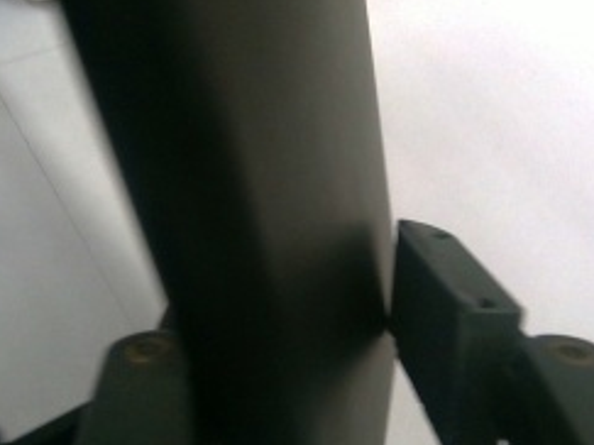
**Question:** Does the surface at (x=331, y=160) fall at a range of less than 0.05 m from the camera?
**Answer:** No.

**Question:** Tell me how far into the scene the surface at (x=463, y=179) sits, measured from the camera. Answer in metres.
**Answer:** 0.252 m.

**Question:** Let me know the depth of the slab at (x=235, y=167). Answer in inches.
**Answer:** 2.2 in.

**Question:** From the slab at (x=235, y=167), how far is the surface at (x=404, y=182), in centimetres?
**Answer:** 19.6 cm.

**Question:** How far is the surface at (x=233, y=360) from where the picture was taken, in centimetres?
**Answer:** 6.4 cm.

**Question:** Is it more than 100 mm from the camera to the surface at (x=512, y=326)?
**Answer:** No.

